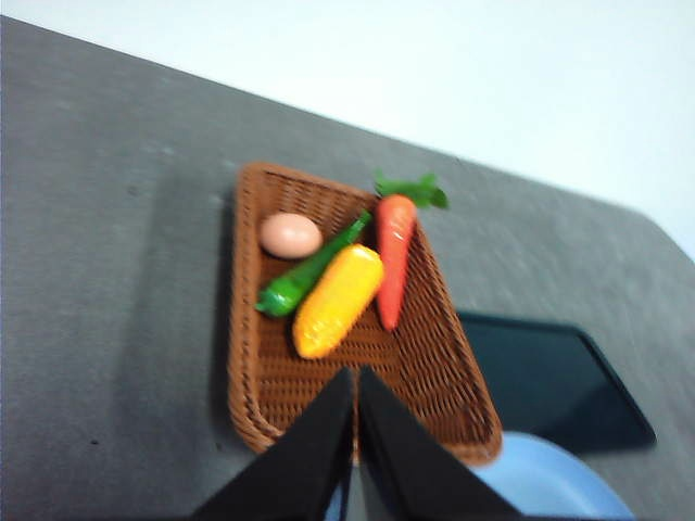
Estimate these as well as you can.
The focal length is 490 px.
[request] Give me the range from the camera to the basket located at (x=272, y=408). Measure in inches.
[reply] Close to 13.8 in.
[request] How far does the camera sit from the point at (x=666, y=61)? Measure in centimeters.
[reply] About 84.2 cm.
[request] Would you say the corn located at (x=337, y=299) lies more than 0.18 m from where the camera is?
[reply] yes
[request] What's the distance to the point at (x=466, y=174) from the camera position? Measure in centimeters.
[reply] Looks like 84.9 cm.
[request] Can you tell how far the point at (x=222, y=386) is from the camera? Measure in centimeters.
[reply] Depth: 36.0 cm.
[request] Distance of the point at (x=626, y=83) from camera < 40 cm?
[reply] no
